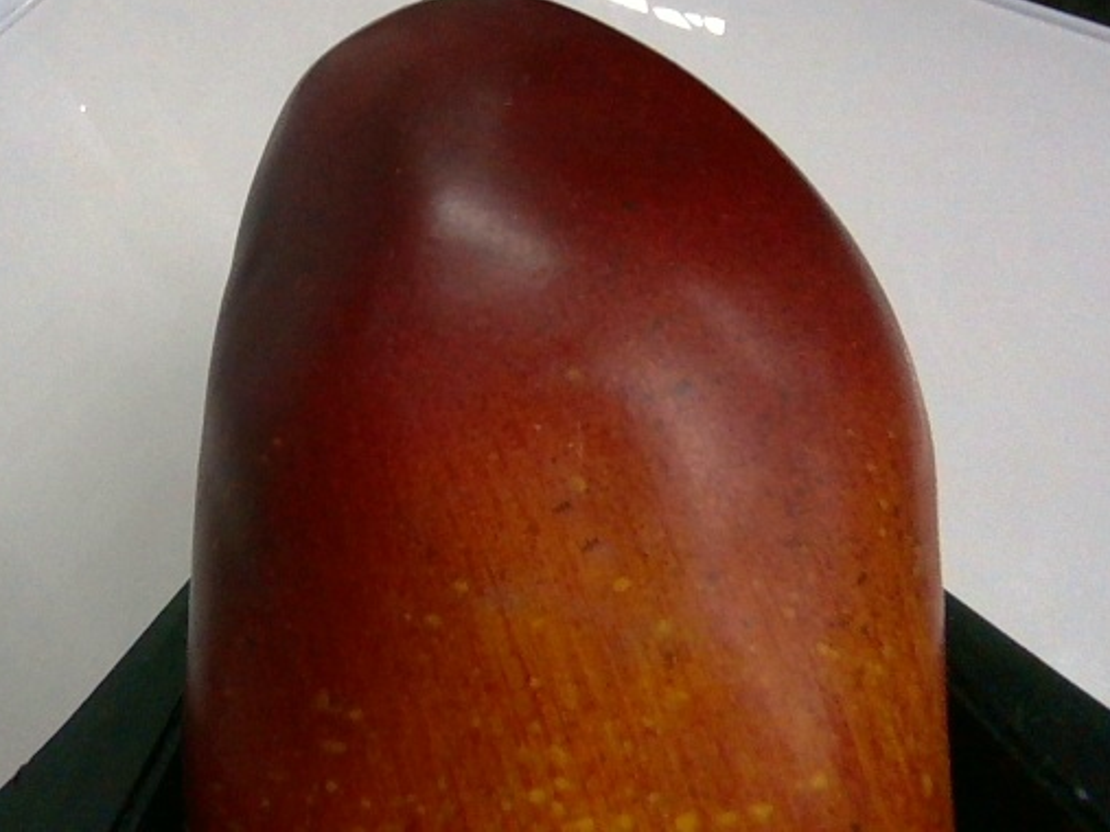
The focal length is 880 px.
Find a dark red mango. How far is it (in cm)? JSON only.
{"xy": [565, 548], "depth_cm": 5.8}
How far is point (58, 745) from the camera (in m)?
0.07
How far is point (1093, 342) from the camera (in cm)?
15.1
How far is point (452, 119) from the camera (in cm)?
7.2
